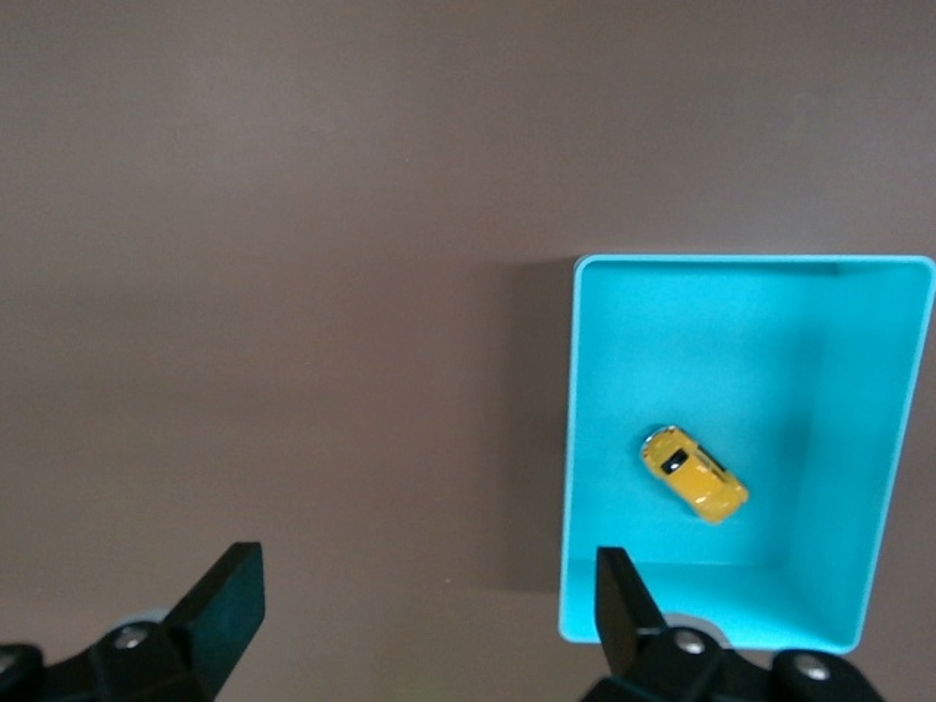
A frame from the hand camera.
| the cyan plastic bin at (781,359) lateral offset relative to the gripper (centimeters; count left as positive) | -28.7 |
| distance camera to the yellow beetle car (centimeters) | 49.1 |
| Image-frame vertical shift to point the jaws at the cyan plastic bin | up |
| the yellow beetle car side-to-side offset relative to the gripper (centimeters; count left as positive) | -19.1 |
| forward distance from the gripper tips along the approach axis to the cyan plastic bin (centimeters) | 33.2 |
